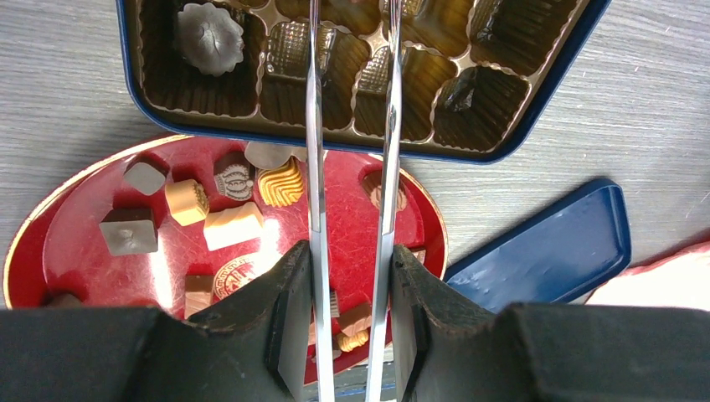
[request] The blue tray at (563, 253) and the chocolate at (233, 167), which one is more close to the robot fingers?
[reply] The chocolate
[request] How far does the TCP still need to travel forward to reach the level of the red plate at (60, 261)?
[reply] Around 4 cm
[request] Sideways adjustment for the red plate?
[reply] 19 cm to the left
